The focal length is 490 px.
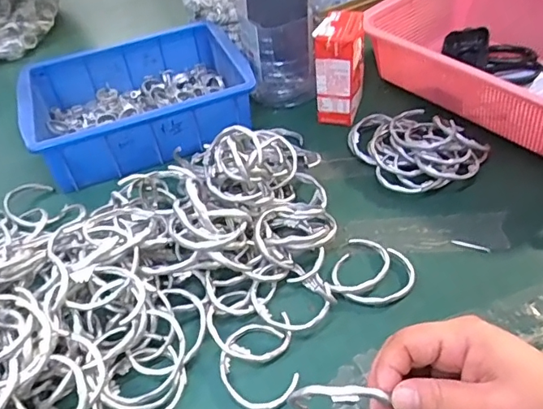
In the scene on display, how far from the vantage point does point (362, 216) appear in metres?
0.469

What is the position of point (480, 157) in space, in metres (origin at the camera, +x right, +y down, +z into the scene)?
(0.210, -0.047, 0.496)

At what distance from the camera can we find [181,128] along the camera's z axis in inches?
20.79

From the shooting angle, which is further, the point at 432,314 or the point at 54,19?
the point at 54,19

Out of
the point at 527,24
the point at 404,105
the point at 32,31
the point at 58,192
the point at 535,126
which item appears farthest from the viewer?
the point at 32,31

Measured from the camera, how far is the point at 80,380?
332mm

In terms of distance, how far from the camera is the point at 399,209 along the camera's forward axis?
1.552ft

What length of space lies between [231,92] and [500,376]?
36.9 cm

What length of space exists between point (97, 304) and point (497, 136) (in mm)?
425

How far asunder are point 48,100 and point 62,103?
0.056 ft

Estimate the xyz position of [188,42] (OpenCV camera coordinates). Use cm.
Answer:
(-10.6, -20.7, 63.1)

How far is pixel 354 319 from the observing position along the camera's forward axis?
1.296 feet

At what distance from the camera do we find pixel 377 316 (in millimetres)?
396

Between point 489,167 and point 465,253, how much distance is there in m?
0.113

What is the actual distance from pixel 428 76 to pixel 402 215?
0.580 ft

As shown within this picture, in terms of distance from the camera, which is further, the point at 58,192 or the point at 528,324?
the point at 58,192

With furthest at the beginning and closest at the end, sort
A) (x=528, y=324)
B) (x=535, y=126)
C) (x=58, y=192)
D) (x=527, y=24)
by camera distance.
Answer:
(x=527, y=24) → (x=58, y=192) → (x=535, y=126) → (x=528, y=324)

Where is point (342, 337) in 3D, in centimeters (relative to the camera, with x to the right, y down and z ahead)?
(5.5, 10.3, 38.6)

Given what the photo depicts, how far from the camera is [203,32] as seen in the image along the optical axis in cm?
62.9

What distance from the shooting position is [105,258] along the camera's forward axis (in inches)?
14.94

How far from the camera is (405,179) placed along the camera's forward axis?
488 mm

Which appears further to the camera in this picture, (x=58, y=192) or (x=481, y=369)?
(x=58, y=192)

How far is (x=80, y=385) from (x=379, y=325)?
0.222m
